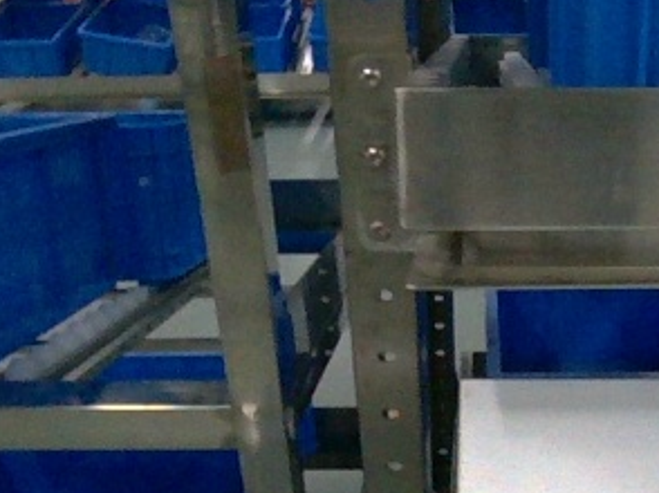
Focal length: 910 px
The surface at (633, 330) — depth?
144.7 centimeters.
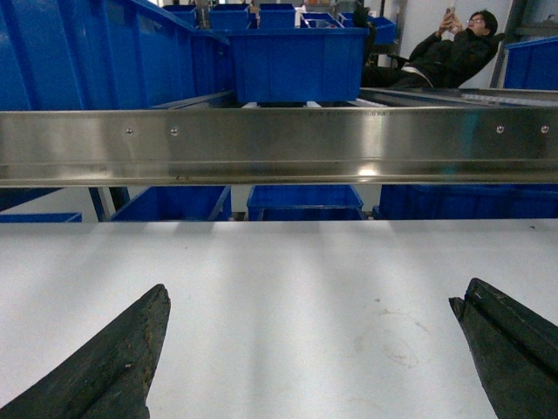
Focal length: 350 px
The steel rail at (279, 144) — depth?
45.0 centimeters.
